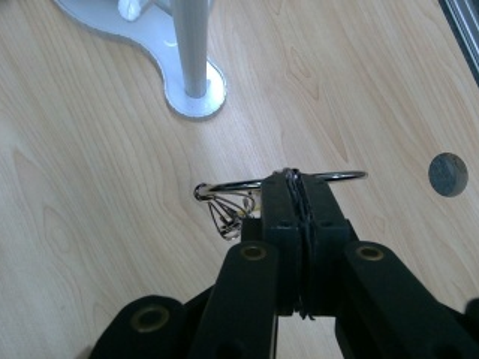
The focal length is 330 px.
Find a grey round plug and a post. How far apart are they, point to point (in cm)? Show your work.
Grey round plug: at (446, 175), depth ≈ 35.7 cm
Post: at (189, 45), depth ≈ 20.8 cm
Offset in the image plane ≈ 26.3 cm
Depth offset = 35.7 - 20.8 = 14.9 cm
Distance = √(offset in the image plane² + depth offset²) = √(26.3² + 14.9²) = 30.2 cm
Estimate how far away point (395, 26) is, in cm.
35.8
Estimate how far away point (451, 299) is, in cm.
34.8
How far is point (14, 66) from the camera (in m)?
0.290
